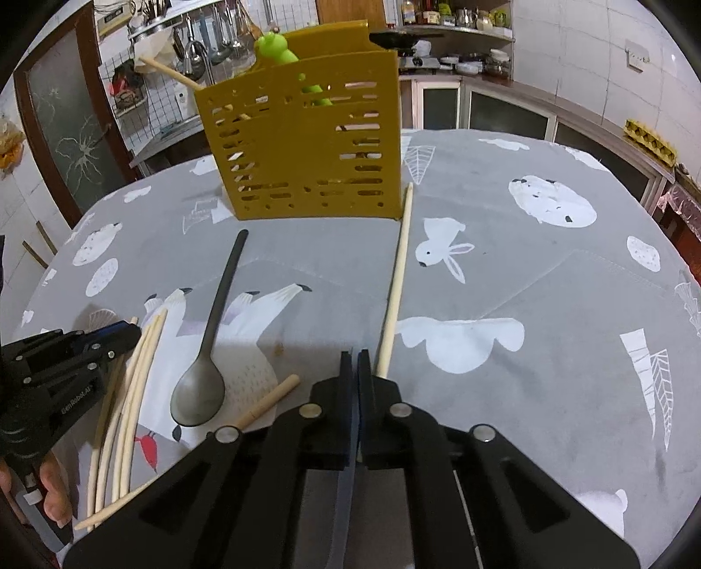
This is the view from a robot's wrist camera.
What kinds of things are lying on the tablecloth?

Pale sticks and a dark spoon

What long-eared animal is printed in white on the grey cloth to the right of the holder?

Rabbit

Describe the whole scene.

A black gripper reaches over a table covered with a grey cloth printed with white shapes, in a kitchen with tiled walls. A mustard-yellow slotted holder stands on the table with something bright green in it, and pale sticks and a dark spoon lie on the cloth. A hand holding another black device shows at the left edge, and counters, shelves and hanging utensils are in the background.

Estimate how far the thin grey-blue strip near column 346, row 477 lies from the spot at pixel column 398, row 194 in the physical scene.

~0.186 m

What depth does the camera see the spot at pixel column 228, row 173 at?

~0.198 m

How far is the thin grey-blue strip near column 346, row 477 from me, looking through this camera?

~0.097 m

